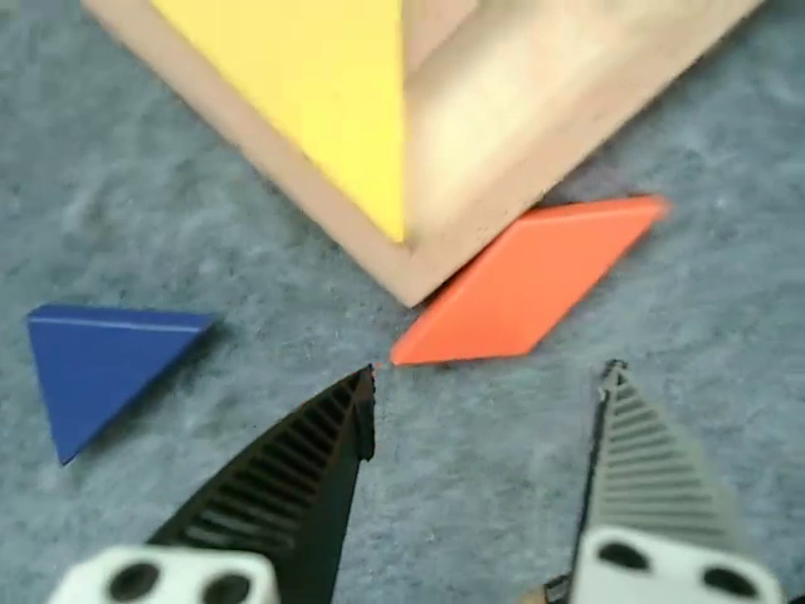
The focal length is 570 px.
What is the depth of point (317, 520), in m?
0.09
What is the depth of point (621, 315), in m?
0.14
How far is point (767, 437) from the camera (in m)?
0.16
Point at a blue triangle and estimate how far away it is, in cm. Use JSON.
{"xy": [101, 364], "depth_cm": 14.7}
